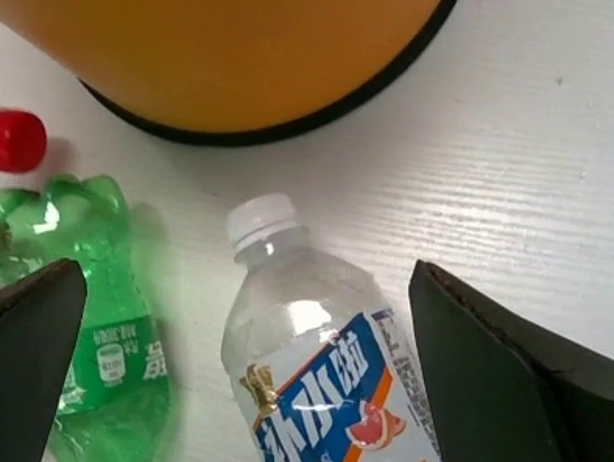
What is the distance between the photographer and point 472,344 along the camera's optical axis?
109 millimetres

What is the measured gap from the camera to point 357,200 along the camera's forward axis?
0.282 m

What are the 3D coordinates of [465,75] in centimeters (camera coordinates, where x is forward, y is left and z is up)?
(28.2, -7.2, 7.1)

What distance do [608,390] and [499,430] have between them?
2.4 centimetres

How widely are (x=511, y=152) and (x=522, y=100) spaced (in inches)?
0.95

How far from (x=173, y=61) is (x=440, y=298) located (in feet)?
0.455

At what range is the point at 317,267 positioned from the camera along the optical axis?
22.5 cm

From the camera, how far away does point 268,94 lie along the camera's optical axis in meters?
0.256

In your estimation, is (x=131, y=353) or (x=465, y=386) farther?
(x=131, y=353)

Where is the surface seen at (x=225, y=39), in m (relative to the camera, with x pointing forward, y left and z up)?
(0.210, 0.029, 0.067)

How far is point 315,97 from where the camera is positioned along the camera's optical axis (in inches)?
10.63

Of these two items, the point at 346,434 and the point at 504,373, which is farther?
the point at 346,434

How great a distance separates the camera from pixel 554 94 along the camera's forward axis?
0.894 feet

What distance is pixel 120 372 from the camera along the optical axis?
24.5cm

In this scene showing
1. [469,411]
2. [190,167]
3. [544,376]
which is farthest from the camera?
[190,167]

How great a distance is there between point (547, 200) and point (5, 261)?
9.23 inches

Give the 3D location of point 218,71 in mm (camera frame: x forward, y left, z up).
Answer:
(228, 34, 61)

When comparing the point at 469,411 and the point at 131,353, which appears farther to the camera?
the point at 131,353

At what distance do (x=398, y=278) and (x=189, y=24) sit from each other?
0.142m

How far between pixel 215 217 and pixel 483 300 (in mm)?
192

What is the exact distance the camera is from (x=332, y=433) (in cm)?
20.2

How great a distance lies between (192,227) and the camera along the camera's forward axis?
0.296 metres

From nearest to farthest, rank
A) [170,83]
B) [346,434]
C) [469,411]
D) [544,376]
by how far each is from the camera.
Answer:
1. [544,376]
2. [469,411]
3. [346,434]
4. [170,83]
